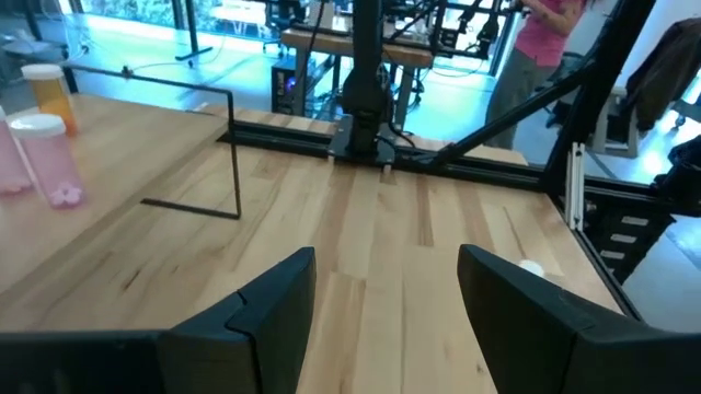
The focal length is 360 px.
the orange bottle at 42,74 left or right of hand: left
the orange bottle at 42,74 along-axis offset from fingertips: 0.23 meters
